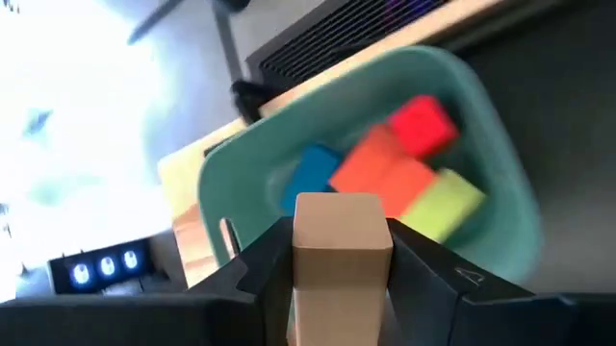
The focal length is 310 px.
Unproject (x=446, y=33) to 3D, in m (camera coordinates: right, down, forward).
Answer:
(0.102, -0.108, 0.232)

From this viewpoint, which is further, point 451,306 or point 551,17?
point 551,17

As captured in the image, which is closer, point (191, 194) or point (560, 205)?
point (560, 205)

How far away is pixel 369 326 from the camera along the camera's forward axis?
0.332 ft

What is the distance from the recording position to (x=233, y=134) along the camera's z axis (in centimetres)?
35.5

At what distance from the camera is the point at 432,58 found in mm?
190

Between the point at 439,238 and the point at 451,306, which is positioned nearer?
the point at 451,306

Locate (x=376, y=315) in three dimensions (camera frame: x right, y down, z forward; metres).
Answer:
(0.021, 0.044, 0.099)

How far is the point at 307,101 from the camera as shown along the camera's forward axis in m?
0.23

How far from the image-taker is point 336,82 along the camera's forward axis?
0.711 feet

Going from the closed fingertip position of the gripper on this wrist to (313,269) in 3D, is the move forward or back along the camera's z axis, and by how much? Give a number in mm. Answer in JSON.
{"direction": "back", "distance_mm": 22}

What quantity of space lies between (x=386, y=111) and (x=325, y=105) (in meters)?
0.05

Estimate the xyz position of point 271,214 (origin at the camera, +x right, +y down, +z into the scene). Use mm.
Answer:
(-35, 35, 284)

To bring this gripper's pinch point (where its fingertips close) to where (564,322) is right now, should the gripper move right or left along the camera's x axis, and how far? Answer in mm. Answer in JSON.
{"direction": "right", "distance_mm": 21}

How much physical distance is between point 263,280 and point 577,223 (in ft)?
0.76

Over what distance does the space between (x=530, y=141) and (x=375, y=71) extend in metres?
0.12

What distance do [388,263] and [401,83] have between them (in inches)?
6.65

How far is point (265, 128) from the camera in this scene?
254 millimetres

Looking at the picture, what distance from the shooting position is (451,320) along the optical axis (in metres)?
0.06

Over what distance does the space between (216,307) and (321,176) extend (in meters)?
0.23

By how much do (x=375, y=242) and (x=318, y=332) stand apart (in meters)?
0.04

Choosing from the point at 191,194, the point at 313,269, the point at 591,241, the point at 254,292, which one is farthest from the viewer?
the point at 191,194

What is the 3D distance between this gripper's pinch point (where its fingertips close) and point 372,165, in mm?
134

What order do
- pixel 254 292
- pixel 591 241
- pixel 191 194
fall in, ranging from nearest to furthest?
pixel 254 292, pixel 591 241, pixel 191 194

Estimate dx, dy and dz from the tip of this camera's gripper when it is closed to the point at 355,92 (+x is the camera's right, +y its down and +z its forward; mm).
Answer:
(23, -81, 122)

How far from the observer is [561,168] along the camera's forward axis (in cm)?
20.4

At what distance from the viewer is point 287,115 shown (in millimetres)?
244
